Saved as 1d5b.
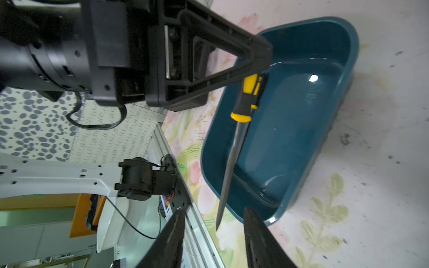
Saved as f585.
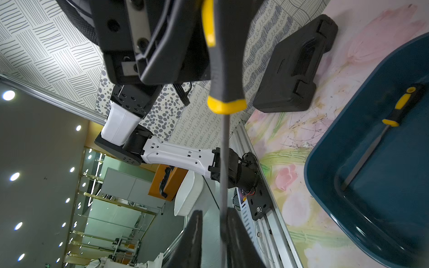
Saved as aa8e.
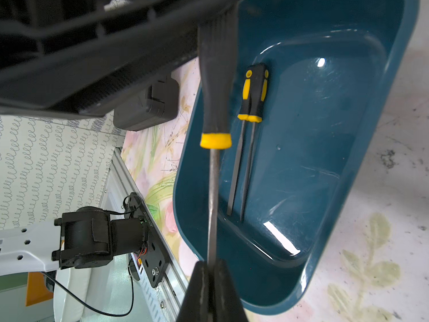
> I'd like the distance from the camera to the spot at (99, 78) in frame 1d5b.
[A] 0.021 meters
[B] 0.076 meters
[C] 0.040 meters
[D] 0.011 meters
B
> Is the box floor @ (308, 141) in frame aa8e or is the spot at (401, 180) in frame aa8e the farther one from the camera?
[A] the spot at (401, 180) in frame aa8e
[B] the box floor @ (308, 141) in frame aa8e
B
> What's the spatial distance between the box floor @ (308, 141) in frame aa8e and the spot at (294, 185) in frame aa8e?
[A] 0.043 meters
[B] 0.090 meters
A
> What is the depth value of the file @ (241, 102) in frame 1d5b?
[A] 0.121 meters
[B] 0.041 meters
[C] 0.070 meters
A
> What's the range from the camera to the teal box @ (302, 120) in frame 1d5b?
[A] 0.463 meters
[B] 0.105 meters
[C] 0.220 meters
C
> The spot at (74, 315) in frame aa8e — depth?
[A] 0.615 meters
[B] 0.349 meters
A
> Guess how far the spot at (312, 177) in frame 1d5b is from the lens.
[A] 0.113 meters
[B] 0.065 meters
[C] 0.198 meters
C
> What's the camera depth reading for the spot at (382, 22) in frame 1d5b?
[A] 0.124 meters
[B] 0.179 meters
B
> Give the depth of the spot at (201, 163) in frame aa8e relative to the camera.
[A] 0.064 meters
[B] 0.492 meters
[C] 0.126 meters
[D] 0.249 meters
D
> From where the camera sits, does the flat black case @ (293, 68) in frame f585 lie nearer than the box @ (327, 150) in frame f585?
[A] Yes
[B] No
B
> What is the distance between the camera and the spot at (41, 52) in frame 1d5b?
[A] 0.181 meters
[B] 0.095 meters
B
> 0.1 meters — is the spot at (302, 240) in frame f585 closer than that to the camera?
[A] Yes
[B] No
B
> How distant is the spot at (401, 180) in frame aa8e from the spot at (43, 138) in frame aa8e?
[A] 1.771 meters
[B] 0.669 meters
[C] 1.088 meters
B
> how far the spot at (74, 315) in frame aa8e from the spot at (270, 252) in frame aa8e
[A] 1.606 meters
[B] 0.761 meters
B
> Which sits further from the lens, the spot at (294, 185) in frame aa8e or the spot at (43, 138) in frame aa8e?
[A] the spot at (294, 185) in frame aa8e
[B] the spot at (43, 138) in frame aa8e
B
